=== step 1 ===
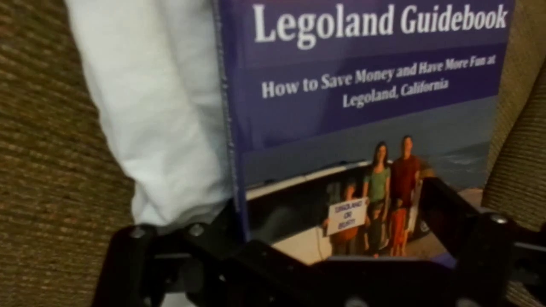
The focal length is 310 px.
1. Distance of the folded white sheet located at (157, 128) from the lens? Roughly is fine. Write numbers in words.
ten centimetres
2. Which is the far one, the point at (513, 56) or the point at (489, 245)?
the point at (513, 56)
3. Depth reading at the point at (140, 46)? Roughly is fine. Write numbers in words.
nine centimetres
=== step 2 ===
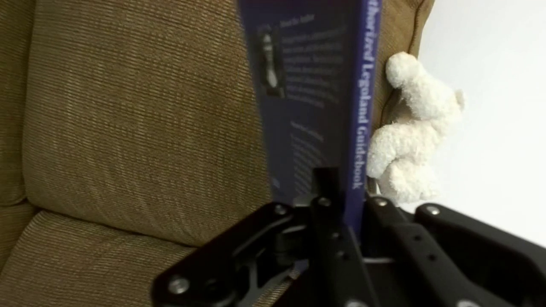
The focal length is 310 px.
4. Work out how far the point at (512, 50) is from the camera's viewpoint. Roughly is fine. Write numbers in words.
forty-one centimetres
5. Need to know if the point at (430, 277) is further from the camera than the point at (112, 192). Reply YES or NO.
NO
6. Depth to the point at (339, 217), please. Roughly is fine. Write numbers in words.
eleven centimetres
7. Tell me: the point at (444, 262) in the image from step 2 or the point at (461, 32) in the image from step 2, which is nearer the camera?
the point at (444, 262) in the image from step 2
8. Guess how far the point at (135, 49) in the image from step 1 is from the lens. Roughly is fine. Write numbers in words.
nine centimetres
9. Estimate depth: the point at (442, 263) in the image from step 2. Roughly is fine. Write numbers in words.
eight centimetres
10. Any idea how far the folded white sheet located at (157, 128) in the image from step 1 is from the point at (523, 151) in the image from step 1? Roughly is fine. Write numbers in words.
twenty-six centimetres
